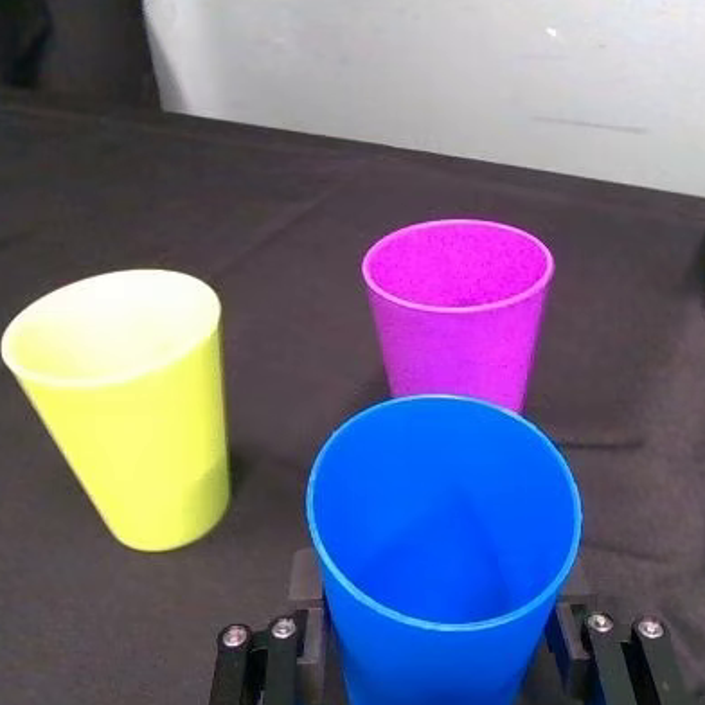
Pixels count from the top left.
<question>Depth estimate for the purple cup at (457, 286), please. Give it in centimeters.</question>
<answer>~27.9 centimeters</answer>
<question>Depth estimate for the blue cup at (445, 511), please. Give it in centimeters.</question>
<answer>~18.0 centimeters</answer>
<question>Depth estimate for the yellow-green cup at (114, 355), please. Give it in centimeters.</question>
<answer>~24.8 centimeters</answer>
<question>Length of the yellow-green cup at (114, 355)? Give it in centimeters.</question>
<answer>~9.3 centimeters</answer>
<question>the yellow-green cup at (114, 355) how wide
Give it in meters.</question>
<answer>~0.055 meters</answer>
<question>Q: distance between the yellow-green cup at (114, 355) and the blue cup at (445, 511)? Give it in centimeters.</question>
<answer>~13.5 centimeters</answer>
